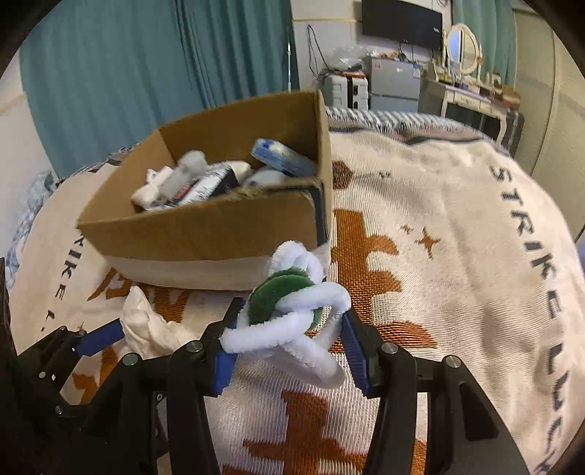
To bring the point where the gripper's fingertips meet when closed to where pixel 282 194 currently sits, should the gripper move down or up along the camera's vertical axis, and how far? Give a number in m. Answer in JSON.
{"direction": "up", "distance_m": 0.061}

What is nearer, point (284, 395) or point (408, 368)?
point (408, 368)

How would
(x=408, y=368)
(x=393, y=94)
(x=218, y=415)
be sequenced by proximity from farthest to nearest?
(x=393, y=94), (x=218, y=415), (x=408, y=368)

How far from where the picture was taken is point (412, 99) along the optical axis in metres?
1.21

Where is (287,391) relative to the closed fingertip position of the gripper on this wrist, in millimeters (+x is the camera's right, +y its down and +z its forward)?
(-5, 64, 2)

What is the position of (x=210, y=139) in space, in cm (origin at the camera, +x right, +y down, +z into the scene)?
(-10.5, -13.7, 25.4)

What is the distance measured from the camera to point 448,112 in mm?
1284

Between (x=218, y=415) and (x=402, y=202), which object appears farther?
(x=402, y=202)

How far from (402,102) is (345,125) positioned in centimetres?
138.1

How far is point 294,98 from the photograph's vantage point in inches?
8.41

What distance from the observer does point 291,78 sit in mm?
1503

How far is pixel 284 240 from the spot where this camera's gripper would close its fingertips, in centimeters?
4.0

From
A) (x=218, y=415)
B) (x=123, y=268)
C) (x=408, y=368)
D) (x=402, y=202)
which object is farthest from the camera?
(x=402, y=202)

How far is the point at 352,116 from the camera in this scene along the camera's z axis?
39.9 cm

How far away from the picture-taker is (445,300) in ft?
0.54

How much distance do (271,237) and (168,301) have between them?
0.485 ft

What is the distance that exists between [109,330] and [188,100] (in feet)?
6.27

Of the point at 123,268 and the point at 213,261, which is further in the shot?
the point at 123,268

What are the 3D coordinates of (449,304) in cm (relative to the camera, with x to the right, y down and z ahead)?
(13.9, 5.3, 15.9)

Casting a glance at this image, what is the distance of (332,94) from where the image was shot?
1.27 metres

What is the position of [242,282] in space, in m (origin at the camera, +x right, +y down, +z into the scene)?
(-0.038, 0.029, 0.168)

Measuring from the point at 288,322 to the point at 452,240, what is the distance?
8.18 inches

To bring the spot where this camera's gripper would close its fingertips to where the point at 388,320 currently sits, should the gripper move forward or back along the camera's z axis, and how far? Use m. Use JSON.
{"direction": "forward", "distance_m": 0.030}

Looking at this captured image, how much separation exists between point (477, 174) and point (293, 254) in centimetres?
30.1

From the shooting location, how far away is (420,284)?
178mm

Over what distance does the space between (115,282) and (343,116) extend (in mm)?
490

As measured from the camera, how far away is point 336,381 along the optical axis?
0.09 metres
